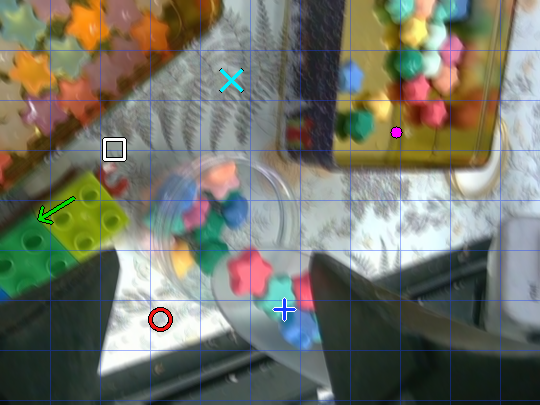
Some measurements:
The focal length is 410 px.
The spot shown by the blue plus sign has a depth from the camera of 7.9 in.
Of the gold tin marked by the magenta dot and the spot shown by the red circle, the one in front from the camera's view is the spot shown by the red circle.
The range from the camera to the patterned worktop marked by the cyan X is 10.5 in.
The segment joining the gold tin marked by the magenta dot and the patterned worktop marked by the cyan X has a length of 6.3 in.
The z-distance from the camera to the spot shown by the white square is 9.1 in.
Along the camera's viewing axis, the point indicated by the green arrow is 6.8 in out.
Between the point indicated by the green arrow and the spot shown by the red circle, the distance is 4.8 in.
